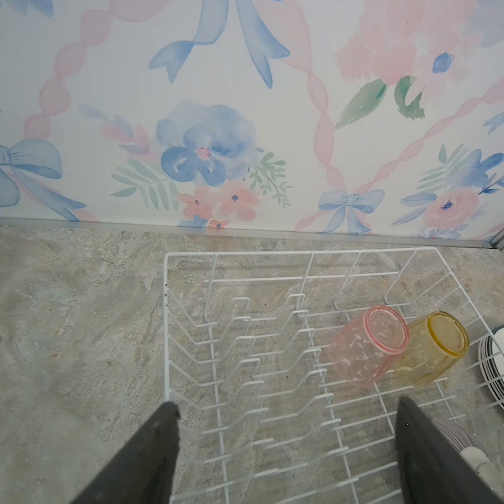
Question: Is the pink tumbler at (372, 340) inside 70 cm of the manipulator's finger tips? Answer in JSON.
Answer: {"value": true}

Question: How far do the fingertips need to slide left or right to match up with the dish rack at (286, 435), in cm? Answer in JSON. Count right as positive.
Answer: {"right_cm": 1.0}

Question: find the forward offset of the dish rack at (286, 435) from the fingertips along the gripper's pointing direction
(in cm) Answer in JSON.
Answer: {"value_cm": 17.9}

